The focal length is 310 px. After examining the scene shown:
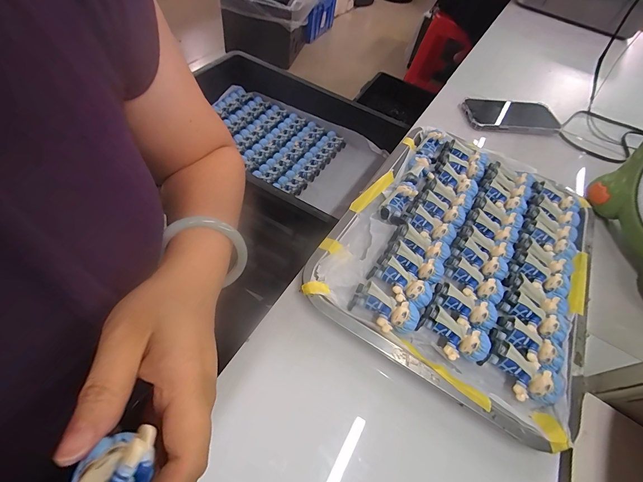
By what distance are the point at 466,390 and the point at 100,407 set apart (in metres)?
0.25

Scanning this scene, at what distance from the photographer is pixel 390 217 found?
0.37 m

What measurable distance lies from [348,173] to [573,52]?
59.9cm

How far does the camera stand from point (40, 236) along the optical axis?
13.6 centimetres

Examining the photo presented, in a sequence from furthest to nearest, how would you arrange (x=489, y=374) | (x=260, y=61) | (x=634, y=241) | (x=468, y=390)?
(x=260, y=61) → (x=634, y=241) → (x=489, y=374) → (x=468, y=390)

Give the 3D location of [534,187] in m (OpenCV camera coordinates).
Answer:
(0.281, -0.071, 0.411)

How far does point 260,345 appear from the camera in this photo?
27.3 cm

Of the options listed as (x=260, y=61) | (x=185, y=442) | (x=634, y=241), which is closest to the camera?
(x=185, y=442)

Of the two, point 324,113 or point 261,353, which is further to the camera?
point 324,113

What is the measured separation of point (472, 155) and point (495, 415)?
0.33 m

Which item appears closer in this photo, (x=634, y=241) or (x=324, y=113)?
(x=634, y=241)

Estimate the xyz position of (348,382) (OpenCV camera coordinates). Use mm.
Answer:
(23, 121, 266)

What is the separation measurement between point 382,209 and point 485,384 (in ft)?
0.65

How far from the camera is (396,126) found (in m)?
0.80

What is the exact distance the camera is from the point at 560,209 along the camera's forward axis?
384 millimetres

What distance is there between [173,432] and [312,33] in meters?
2.73

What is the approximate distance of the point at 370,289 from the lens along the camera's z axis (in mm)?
287

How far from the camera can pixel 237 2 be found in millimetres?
1812

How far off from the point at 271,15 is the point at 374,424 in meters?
2.08

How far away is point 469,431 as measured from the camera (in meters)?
0.25

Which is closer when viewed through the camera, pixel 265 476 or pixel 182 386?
pixel 182 386

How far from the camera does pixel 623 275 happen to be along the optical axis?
1.264 feet

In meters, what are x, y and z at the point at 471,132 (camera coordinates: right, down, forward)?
(0.253, -0.182, 0.523)
